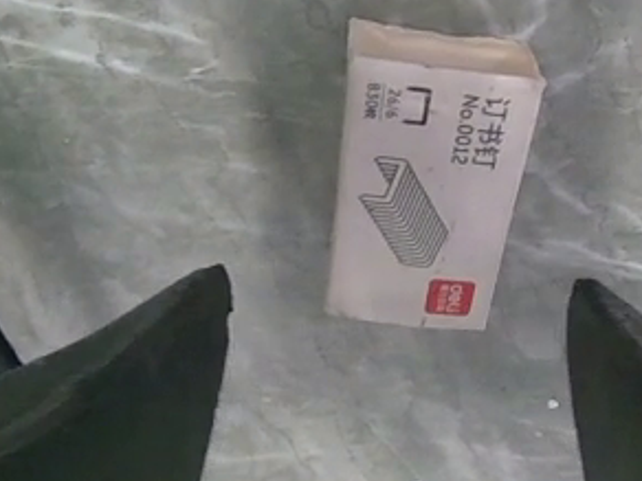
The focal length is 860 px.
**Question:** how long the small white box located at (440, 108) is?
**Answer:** 5.3 cm

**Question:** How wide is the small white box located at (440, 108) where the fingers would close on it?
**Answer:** 2.9 cm

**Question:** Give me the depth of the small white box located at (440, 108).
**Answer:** 13.2 cm

